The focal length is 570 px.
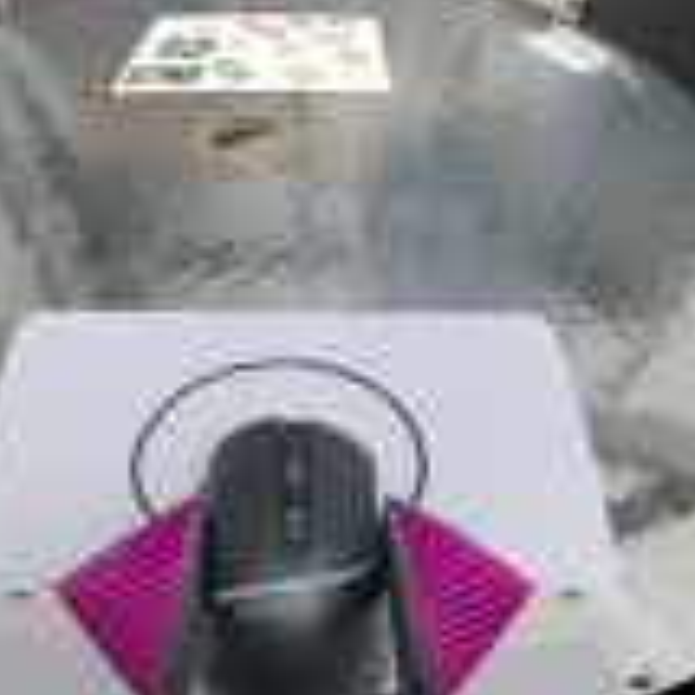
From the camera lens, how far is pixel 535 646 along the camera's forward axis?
87 millimetres

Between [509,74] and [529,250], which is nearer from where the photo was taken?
[529,250]

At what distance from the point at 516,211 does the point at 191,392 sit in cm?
21.7

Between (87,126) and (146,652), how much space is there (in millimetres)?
370

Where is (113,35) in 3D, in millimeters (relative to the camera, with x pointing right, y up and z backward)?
(-216, 291, -443)

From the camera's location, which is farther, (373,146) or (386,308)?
(373,146)

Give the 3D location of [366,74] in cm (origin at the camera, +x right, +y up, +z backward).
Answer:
(1.9, 21.4, -41.5)

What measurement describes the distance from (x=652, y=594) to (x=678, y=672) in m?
0.042

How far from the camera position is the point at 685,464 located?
0.234 metres

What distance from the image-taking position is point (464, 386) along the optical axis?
249mm

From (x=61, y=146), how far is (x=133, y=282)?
0.151 m

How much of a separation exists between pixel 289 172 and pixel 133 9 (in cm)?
33.7

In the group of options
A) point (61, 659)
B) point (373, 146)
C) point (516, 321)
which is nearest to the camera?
point (61, 659)

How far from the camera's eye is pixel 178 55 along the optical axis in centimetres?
42.0

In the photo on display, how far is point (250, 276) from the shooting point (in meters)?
0.281

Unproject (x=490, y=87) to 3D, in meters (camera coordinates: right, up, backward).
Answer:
(0.121, 0.207, -0.420)

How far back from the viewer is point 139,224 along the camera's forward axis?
0.297 m

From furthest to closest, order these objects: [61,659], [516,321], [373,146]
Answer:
[373,146], [516,321], [61,659]

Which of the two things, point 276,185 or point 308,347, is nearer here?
point 308,347

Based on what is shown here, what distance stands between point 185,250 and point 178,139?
106mm

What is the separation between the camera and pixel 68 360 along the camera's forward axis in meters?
0.240

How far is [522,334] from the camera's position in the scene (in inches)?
10.59

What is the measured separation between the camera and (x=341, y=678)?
0.485 ft
